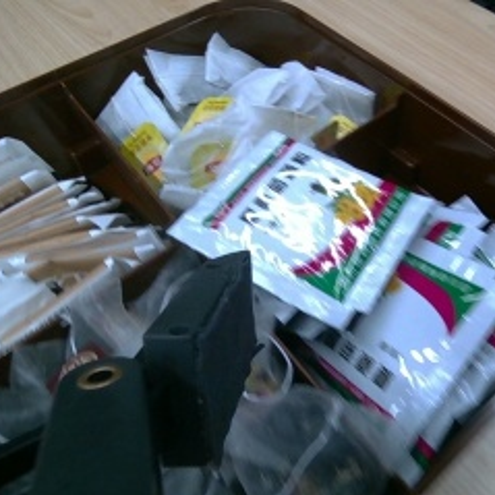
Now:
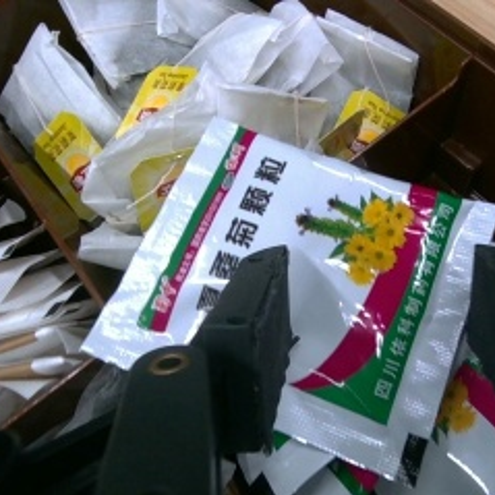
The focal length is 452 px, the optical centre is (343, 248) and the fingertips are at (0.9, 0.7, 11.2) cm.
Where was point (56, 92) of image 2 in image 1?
[141, 111]
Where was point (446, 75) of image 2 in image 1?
[390, 102]
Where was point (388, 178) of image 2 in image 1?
[364, 172]
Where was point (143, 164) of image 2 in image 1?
[201, 147]
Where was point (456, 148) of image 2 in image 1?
[402, 153]
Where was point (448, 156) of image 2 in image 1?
[397, 159]
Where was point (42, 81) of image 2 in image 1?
[131, 105]
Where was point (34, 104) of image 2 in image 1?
[124, 120]
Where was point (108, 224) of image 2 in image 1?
[176, 183]
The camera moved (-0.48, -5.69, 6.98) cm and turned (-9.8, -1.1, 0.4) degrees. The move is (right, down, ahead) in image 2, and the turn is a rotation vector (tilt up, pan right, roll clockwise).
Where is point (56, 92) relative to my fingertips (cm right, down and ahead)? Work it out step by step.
In image 1: (141, 111)
Lens distortion: small
Corrected for the turn = (141, 111) rotated by (9.8, 1.1, -0.4) degrees = (136, 24)
Disparity in x = 136 - 56 = 80 px
Pixels from centre = 136 - 343 = -207 px
Depth = (focal length · move right - pixels from centre · move ahead) / disparity = (452 · (-0.48) - (-207) · 6.98) / 80 = (-216.96 - (-1444.86)) / 80 = 1227.9 / 80 = 15.3 cm
Right of the camera = (x - centre x) · depth / focal length = (56 - 343) · 15.3 / 452 = -9.7 cm
Down from the camera = (y - centre y) · depth / focal length = (92 - 248) · 15.3 / 452 = -5.3 cm
Offset = (right, down, depth) - fingertips = (-9.7, -5.3, 15.3) - (0.9, 0.7, 11.2) = (-10.6, -6.0, 4.1) cm
Between the fingers? no
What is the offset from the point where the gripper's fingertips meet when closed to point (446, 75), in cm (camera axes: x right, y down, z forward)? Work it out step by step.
In image 1: (390, 102)
Lens distortion: small
Corrected for the turn = (390, 102) rotated by (9.8, 1.1, -0.4) degrees = (401, 10)
Disparity in y = 10 - 75 = -65 px
Pixels from centre = 10 - 248 = -238 px
Depth = (focal length · move down - pixels from centre · move ahead) / disparity = (452 · (-5.69) - (-238) · 6.98) / (-65) = (-2571.88 - (-1661.24)) / (-65) = -910.64 / (-65) = 14.0 cm
Right of the camera = (x - centre x) · depth / focal length = (446 - 343) · 14.0 / 452 = 3.2 cm
Down from the camera = (y - centre y) · depth / focal length = (75 - 248) · 14.0 / 452 = -5.4 cm
Offset = (right, down, depth) - fingertips = (3.2, -5.4, 14.0) - (0.9, 0.7, 11.2) = (2.3, -6.1, 2.8) cm
Between the fingers? no
